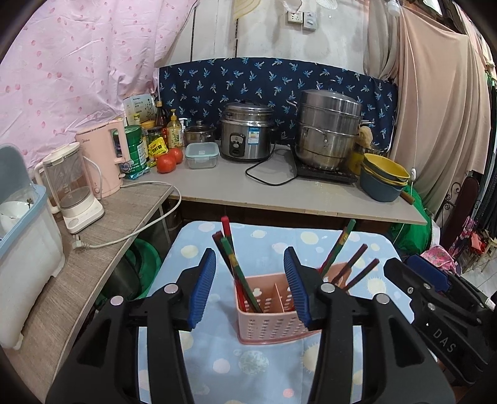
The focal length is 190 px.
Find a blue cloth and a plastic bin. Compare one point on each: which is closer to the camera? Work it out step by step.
Blue cloth: pixel (199, 89), depth ≈ 94.8 cm
Plastic bin: pixel (199, 154), depth ≈ 76.2 cm
Depths: 76.2 < 94.8
Closer: plastic bin
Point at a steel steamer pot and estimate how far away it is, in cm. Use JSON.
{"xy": [328, 117], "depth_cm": 62.7}
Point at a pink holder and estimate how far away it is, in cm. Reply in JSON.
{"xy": [275, 326], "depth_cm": 23.2}
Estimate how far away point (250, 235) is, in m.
0.533
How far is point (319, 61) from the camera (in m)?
0.865
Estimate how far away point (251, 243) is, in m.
0.505
